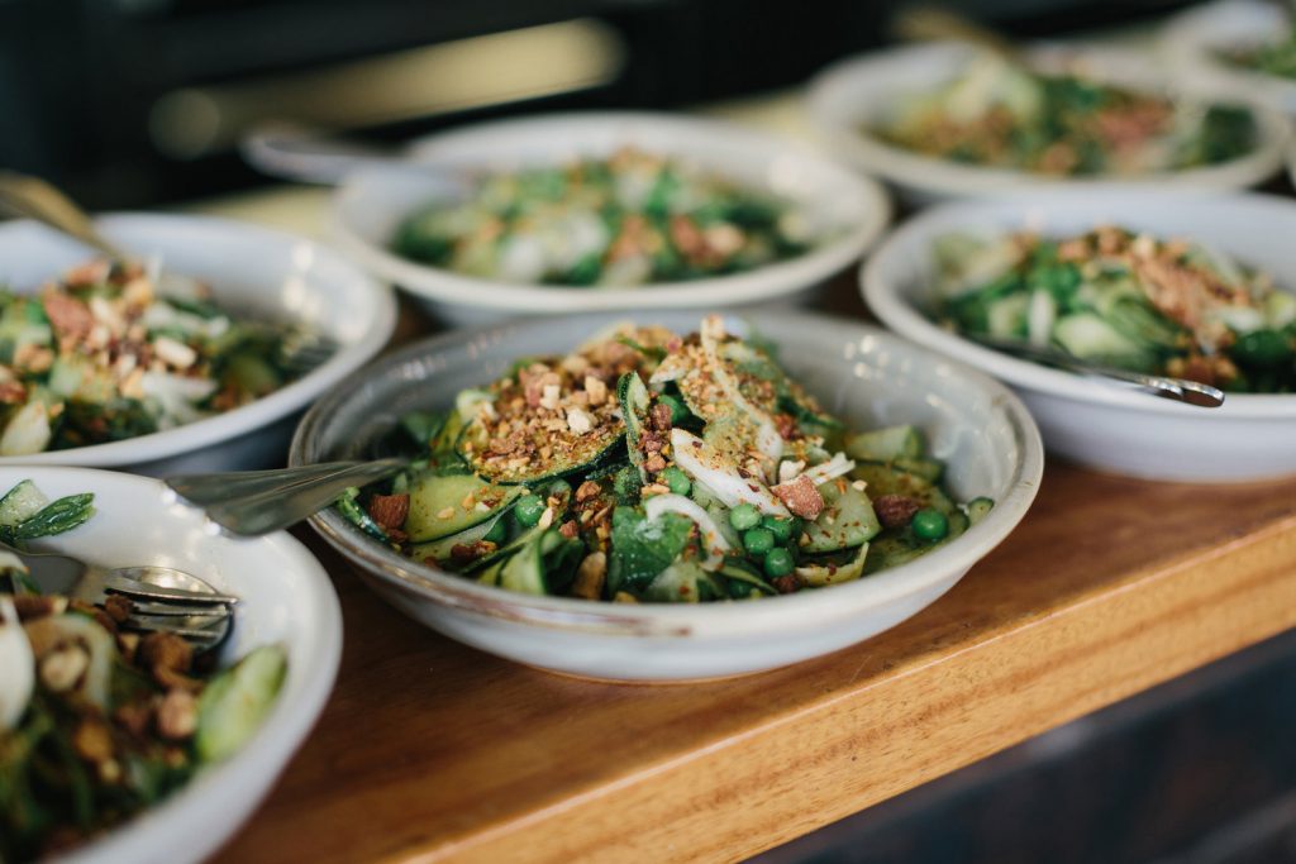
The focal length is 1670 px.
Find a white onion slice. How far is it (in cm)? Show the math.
Position in the image: (720, 475)
Edges: (670, 439), (787, 515)
Size in pixels = √((787 − 670)² + (515 − 439)²) = 140 px
Actual size ≈ 4.0 cm
Distance from the camera = focal length × actual size / size in pixels = 1670 × 4.0 / 140 = 47.7 cm
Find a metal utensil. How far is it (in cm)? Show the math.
Position in the image: (1114, 375)
Edges: (976, 338), (1223, 400)
Size in pixels = √((1223 − 976)² + (400 − 338)²) = 255 px
Actual size ≈ 8.0 cm
Distance from the camera = focal length × actual size / size in pixels = 1670 × 8.0 / 255 = 52.4 cm
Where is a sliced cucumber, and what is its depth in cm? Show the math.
Position in the image: (552, 466)
Edges: (465, 461), (624, 450)
Size in pixels = √((624 − 465)² + (461 − 450)²) = 159 px
Actual size ≈ 4.8 cm
Distance from the camera = focal length × actual size / size in pixels = 1670 × 4.8 / 159 = 50.4 cm
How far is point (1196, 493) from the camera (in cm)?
56.8
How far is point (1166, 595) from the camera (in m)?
0.528
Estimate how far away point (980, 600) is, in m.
0.509
